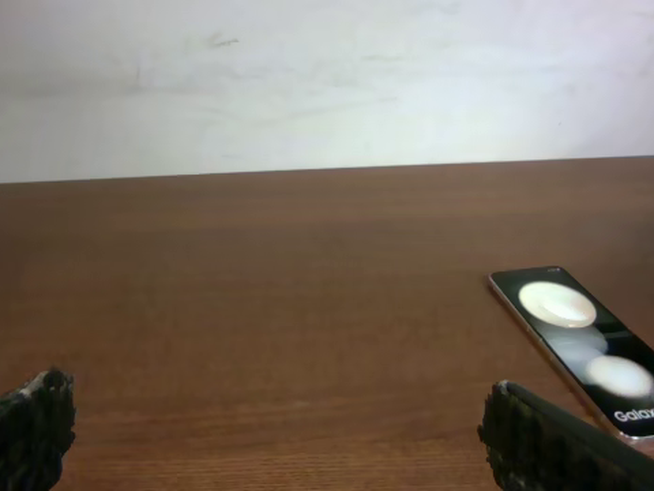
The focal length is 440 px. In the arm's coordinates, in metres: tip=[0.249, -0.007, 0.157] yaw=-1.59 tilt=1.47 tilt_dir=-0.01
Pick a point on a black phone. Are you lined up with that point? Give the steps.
Black phone: pixel (645, 397)
Going straight down, the gripper lands: below the picture
Offset right in the picture ≈ 0.224 m
Offset up in the picture ≈ 0.127 m
Picture right, in the arm's axes = (cos(yaw), sin(yaw)) = (cos(-1.59), sin(-1.59)) = (-0.019, -1.000)
Picture up, in the arm's axes = (-sin(yaw), cos(yaw)) = (1.000, -0.019)
Move = offset right × picture right + offset up × picture up = 0.224 × (-0.019, -1.000) + 0.127 × (1.000, -0.019) = (0.123, -0.226) m
New position = tip + move = (0.249, -0.007) + (0.123, -0.226) = (0.372, -0.233) m
Distance to move = √(0.123² + (-0.226)²) = 0.257 m
Lined up (within 0.02 m)? 0.257 ≥ 0.02, so no
